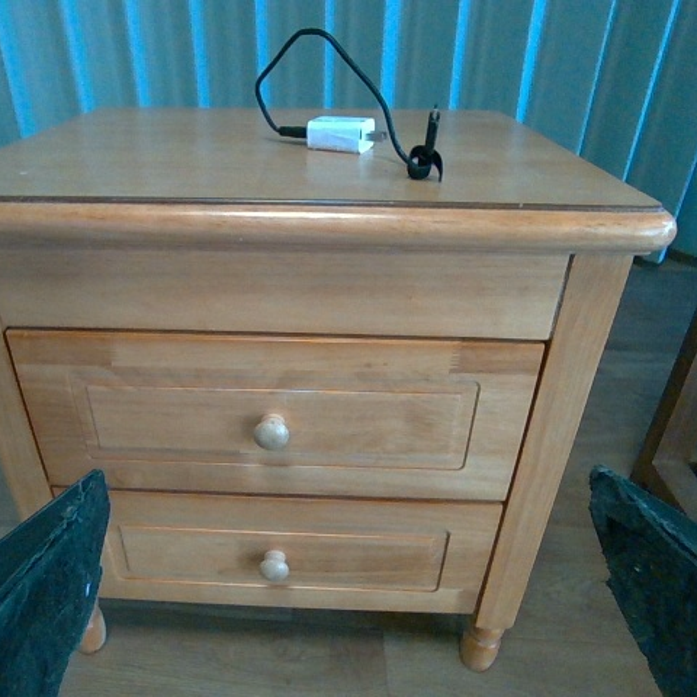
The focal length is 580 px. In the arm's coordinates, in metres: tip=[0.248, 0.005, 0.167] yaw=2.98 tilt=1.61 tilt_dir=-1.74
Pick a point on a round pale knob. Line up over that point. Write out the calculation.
Round pale knob: pixel (272, 430)
Spot straight below the gripper: below the image
Error right in the image ≈ -0.025 m
Error up in the image ≈ 0.258 m
Image right, in the arm's axes = (cos(yaw), sin(yaw)) = (cos(2.98), sin(2.98)) = (-0.987, 0.161)
Image up, in the arm's axes = (-sin(yaw), cos(yaw)) = (-0.161, -0.987)
Move = error right · image right + error up · image up = -0.025 · (-0.987, 0.161) + 0.258 · (-0.161, -0.987) = (-0.017, -0.259) m
Target = tip + move = (0.248, 0.005) + (-0.017, -0.259) = (0.231, -0.254) m
Length of the move = √((-0.017)² + (-0.259)²) = 0.260 m
Lined up already (within 0.02 m)? 0.260 ≥ 0.02, so no
